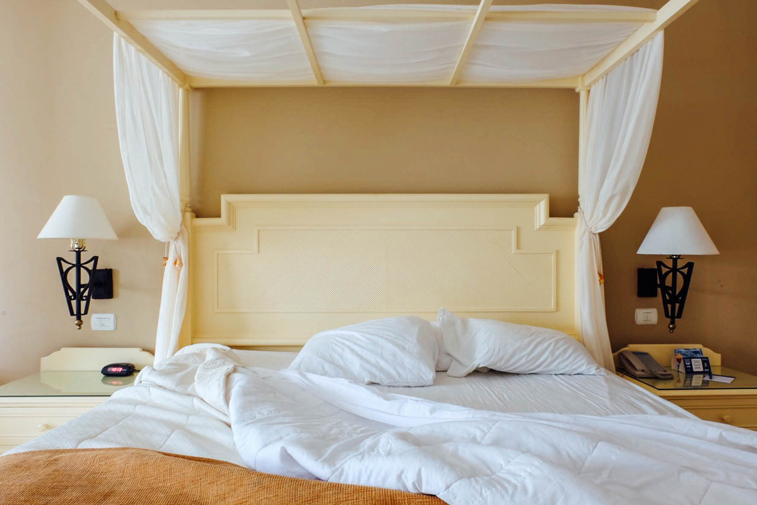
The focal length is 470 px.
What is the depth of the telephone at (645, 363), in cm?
247.3
